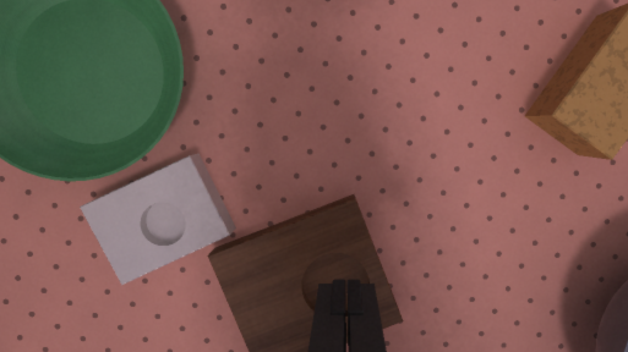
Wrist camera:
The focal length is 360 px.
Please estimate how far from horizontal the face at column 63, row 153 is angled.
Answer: 44 deg
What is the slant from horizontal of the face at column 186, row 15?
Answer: 0 deg
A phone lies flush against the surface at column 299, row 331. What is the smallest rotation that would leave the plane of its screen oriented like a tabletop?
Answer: 0 deg
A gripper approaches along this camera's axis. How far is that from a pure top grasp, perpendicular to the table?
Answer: 9 deg
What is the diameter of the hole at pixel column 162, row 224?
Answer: 2.3 centimetres
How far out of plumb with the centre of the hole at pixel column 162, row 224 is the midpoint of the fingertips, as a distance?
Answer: 9.8 centimetres
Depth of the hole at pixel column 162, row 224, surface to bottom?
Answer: 0.6 centimetres
